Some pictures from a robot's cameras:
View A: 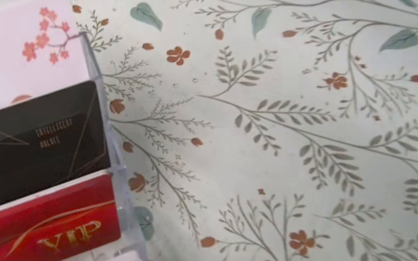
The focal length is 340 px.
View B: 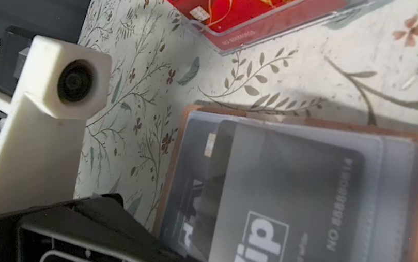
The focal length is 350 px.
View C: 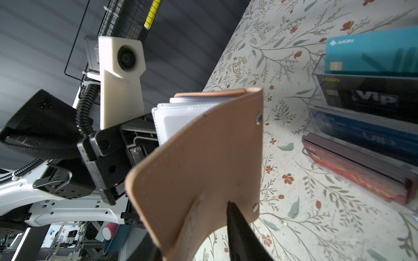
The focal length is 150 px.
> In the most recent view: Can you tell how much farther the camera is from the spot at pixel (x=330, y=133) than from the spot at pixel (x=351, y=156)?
38 mm.
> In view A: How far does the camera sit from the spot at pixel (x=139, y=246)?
180 mm.
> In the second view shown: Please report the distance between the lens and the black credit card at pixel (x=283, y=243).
122 mm.
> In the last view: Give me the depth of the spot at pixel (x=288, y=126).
267 mm.
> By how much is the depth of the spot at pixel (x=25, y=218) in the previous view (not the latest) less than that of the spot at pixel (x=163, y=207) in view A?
55 mm.
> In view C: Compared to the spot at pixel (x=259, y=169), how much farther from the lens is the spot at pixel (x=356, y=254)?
51 mm.
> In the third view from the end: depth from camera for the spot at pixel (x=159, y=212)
202 mm.
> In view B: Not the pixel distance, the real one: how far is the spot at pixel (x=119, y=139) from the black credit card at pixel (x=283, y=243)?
229 mm.
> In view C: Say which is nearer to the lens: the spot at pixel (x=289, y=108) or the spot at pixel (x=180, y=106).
The spot at pixel (x=180, y=106).
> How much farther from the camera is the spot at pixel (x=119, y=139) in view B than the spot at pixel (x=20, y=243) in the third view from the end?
192 mm.
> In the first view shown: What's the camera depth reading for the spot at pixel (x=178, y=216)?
204 mm.
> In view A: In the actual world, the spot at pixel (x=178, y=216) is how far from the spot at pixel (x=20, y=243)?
96 mm.
